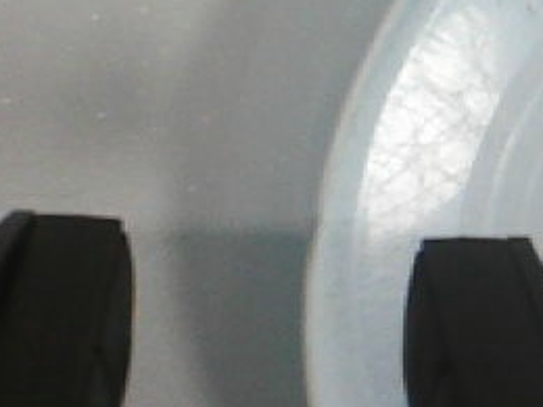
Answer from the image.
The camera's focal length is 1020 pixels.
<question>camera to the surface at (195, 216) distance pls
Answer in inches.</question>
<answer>6.7 in.</answer>
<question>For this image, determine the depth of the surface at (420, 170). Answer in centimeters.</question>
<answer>17.8 cm.</answer>
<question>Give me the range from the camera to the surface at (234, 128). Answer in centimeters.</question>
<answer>16.7 cm.</answer>
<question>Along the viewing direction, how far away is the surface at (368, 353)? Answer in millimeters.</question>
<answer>184 mm.</answer>
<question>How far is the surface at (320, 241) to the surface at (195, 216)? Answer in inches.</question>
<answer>0.8 in.</answer>
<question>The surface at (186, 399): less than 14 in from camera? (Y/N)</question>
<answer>Y.</answer>
